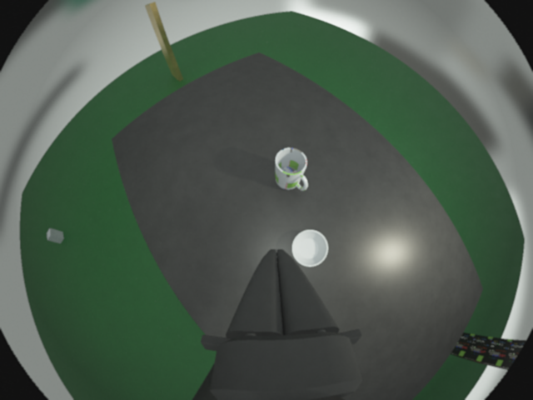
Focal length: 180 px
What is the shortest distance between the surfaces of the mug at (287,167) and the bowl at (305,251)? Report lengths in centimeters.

10.8

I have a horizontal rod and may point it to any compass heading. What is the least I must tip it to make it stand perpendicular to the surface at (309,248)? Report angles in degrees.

90

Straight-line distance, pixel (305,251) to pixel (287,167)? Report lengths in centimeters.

25.5

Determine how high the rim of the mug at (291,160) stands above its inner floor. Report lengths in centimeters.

9.3

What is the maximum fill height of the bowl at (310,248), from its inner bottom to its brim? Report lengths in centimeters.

2.0

